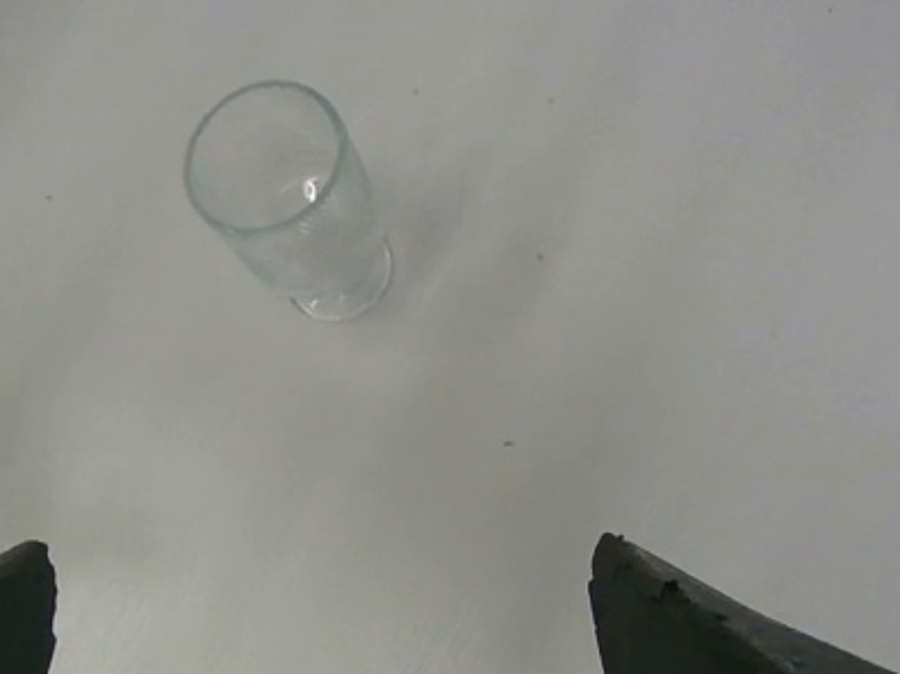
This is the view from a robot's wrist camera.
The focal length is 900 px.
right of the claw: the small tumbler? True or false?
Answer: false
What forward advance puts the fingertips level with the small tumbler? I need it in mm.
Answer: around 263 mm
